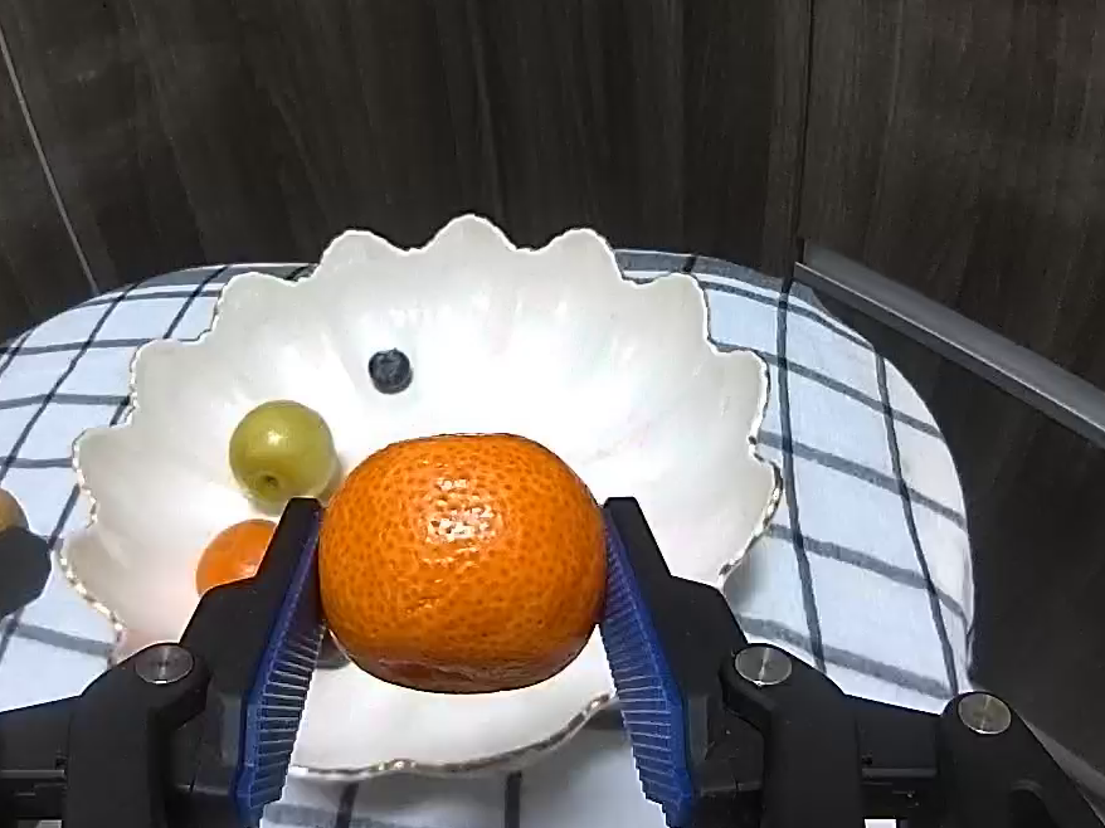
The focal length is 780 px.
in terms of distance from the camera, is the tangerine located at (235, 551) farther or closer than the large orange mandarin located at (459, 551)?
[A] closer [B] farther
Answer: B
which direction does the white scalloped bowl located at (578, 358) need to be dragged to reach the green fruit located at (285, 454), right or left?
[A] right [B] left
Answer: B
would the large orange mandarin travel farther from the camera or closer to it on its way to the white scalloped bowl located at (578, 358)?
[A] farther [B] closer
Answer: A
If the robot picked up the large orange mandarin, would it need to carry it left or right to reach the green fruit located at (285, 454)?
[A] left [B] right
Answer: A
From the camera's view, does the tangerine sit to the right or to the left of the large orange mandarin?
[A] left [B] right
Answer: A
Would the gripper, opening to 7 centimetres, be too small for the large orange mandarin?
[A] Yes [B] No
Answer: B
